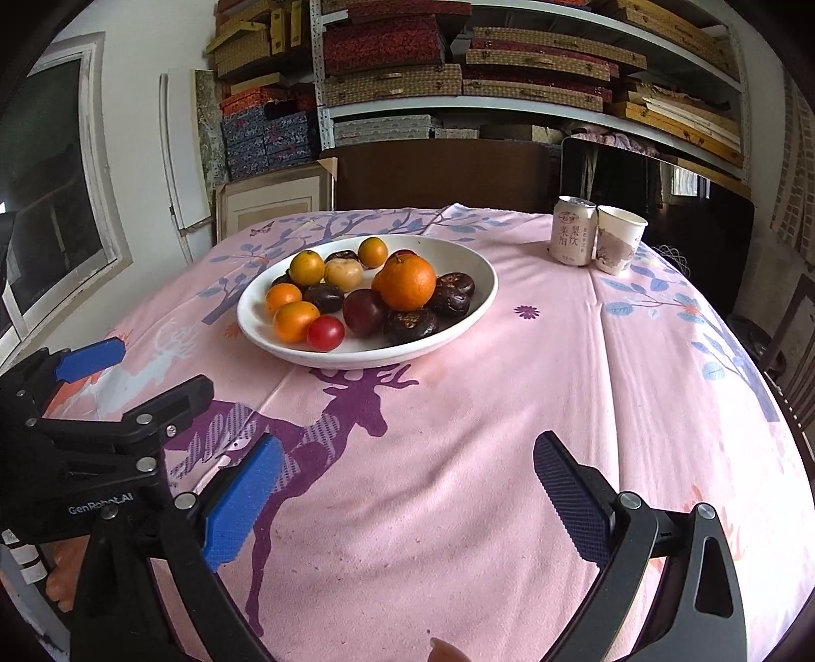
Q: If the paper cup and the bigger orange at x=406, y=281 swapped places, on which side of the paper cup would the bigger orange at x=406, y=281 then be in the image, left or right?
A: right
Q: Suppose the paper cup is pushed on its left side, camera view. Does it slide toward the bigger orange at x=406, y=281?
A: no
